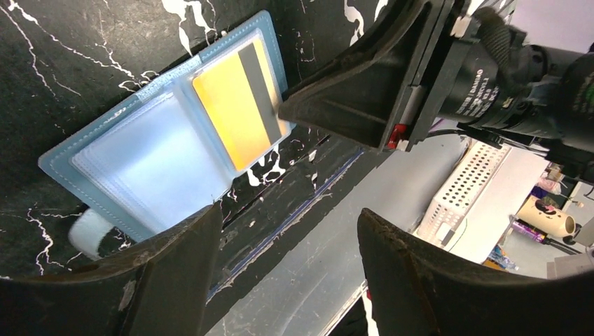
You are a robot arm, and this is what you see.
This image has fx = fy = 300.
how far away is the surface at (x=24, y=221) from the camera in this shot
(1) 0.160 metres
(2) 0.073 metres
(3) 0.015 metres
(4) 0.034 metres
1

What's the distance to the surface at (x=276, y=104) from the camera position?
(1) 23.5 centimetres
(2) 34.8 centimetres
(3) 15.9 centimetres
1

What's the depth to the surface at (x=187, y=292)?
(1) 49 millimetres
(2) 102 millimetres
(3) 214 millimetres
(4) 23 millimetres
2

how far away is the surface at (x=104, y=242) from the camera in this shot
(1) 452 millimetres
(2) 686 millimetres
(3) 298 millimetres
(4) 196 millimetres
4

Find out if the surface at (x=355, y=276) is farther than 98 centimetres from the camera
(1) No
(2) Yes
1

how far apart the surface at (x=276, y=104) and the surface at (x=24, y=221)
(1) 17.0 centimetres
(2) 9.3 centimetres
1

